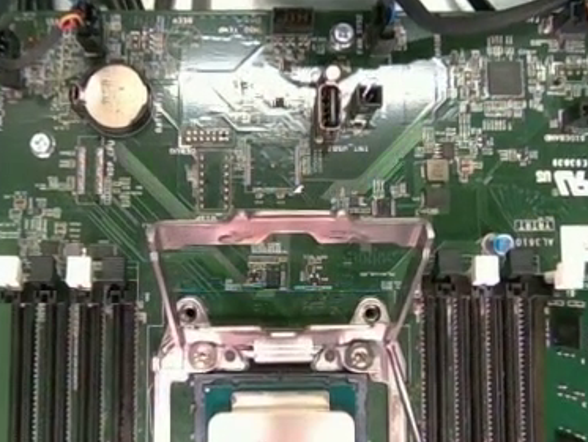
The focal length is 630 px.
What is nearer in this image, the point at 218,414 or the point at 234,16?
the point at 218,414

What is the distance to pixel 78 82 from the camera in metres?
0.188

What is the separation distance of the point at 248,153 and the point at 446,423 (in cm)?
10.2

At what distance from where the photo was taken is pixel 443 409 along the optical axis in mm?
189

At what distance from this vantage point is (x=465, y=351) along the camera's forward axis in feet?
0.627

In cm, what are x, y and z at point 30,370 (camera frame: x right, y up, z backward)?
(-7.8, -4.4, -18.0)

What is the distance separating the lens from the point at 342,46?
0.202m

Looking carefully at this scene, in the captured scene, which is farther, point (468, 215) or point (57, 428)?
point (468, 215)

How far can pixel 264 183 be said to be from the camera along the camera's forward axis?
0.196 meters

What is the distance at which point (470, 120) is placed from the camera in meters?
0.203

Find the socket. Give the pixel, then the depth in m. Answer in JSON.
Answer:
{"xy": [276, 354], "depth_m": 0.185}

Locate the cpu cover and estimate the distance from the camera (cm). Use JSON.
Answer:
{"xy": [287, 231], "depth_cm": 19.4}

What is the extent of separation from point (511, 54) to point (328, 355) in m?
0.112

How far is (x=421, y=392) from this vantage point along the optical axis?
19.0 cm

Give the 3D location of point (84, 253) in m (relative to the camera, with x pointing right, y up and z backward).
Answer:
(-0.065, -0.010, -0.189)

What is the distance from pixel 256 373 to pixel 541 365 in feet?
0.276

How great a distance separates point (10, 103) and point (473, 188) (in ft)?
0.487

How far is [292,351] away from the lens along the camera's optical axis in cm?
18.5

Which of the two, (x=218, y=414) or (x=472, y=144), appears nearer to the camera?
(x=218, y=414)
